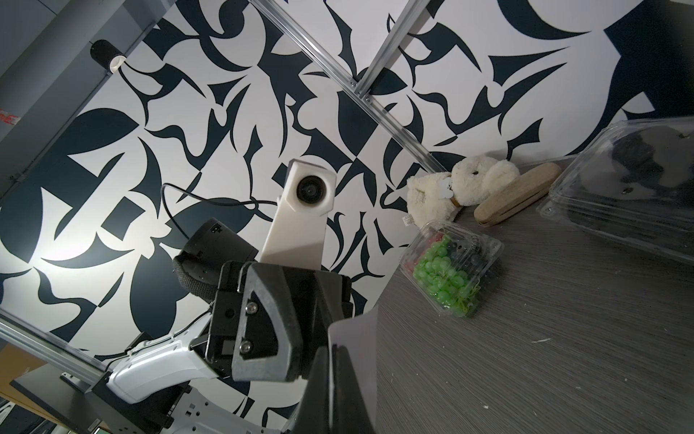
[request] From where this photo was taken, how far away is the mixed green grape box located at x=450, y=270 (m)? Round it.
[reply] Roughly 0.44 m.
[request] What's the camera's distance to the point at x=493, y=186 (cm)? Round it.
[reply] About 53 cm from the camera.
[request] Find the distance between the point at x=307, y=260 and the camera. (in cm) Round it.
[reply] About 18 cm from the camera.
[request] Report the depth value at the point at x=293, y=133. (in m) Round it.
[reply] Somewhere near 0.73 m.
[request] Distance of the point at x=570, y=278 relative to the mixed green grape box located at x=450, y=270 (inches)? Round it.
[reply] About 6 in, straight-line.
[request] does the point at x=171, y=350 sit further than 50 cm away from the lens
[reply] nope
